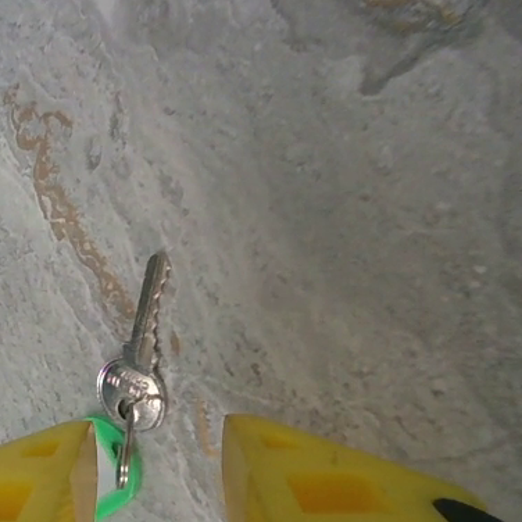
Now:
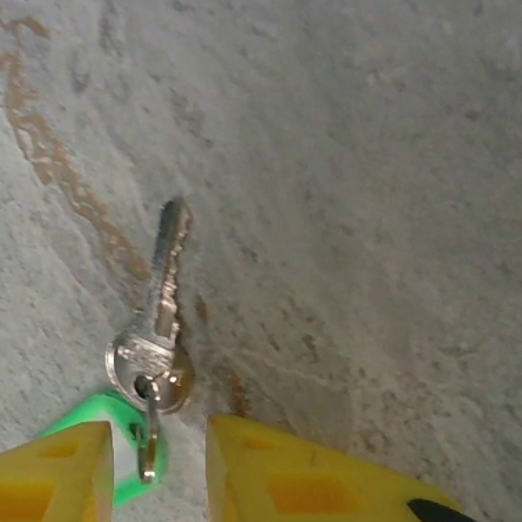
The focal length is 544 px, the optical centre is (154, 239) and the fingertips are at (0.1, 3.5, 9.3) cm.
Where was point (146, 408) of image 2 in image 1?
[126, 428]
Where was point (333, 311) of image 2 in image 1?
[273, 343]
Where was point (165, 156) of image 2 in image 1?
[153, 220]
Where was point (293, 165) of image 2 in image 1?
[245, 230]
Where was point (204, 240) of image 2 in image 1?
[179, 287]
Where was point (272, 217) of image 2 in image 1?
[230, 268]
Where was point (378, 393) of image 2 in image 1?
[306, 410]
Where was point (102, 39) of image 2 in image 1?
[111, 131]
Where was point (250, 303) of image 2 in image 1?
[212, 337]
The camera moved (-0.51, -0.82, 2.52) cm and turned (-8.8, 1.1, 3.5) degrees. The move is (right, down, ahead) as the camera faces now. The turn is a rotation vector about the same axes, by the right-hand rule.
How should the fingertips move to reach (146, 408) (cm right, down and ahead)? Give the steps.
In image 1: (126, 428)
Lens distortion: small
Without the rotation = (126, 428) rotated by (8.8, -1.1, -3.5) degrees = (125, 340)
Parallax in y = 340 - 408 = -68 px
Pixels from centre = 340 - 239 = 101 px
Depth = (focal length * move down - pixels from centre * move ahead) / parallax = (544 * (-0.82) - 101 * 2.52) / (-68) = (-446.08 - 254.52) / (-68) = -700.6 / (-68) = 10.3 cm
Right of the camera = (x - centre x) * depth / focal length = (146 - 154) * 10.3 / 544 = -0.2 cm
Down from the camera = (y - centre y) * depth / focal length = (408 - 239) * 10.3 / 544 = 3.2 cm
From the fingertips = (right, down, depth) - fingertips = (-0.2, 3.2, 10.3) - (0.1, 3.5, 9.3) = (-0.3, -0.3, 1.0) cm
Is that point where the fingertips would close? maybe
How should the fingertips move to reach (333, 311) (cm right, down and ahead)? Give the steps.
In image 1: (273, 343)
Lens distortion: small
Without the rotation = (273, 343) rotated by (8.8, -1.1, -3.5) degrees = (264, 251)
Parallax in x = 264 - 333 = -69 px
Pixels from centre = 264 - 154 = 110 px
Depth = (focal length * move right - pixels from centre * move ahead) / parallax = (544 * (-0.51) - 110 * 2.52) / (-69) = (-277.44 - 277.2) / (-69) = -554.64 / (-69) = 8.0 cm
Right of the camera = (x - centre x) * depth / focal length = (333 - 154) * 8.0 / 544 = 2.6 cm
Down from the camera = (y - centre y) * depth / focal length = (311 - 239) * 8.0 / 544 = 1.1 cm
From the fingertips = (right, down, depth) - fingertips = (2.6, 1.1, 8.0) - (0.1, 3.5, 9.3) = (2.5, -2.4, -1.3) cm
Is that point where the fingertips would close? no
